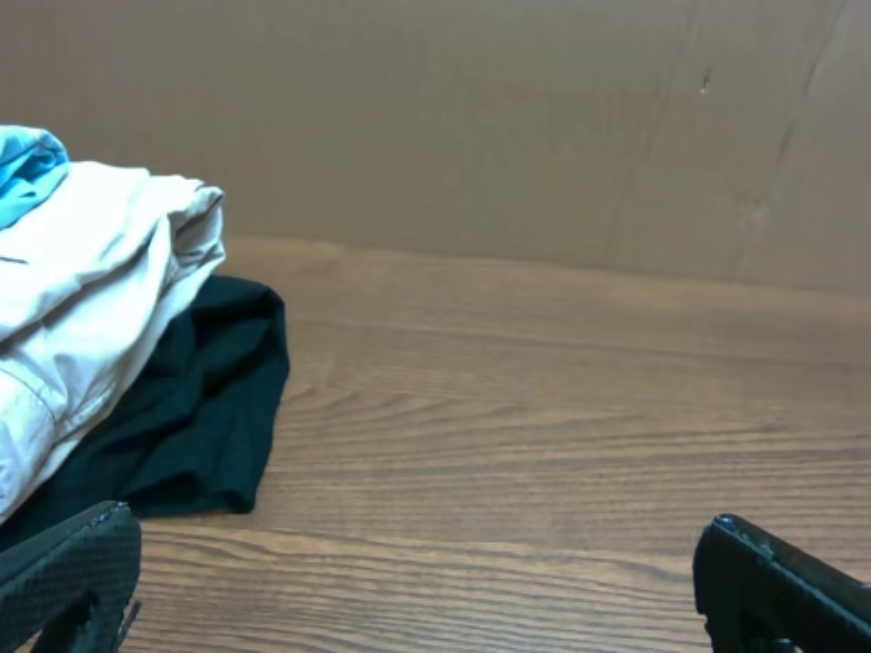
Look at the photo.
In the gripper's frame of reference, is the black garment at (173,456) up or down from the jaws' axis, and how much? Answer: down 11.7 cm
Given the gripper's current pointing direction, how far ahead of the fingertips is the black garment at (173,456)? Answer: 16.8 cm
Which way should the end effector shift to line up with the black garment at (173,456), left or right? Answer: left
